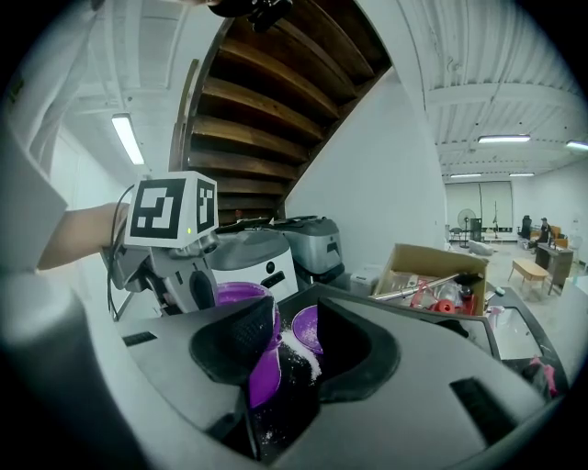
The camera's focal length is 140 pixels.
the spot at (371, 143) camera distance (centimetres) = 103.3
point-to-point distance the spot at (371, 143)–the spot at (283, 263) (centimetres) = 126.1
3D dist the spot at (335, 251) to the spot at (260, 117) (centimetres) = 126.4
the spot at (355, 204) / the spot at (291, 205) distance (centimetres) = 86.3
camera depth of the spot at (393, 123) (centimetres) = 86.6
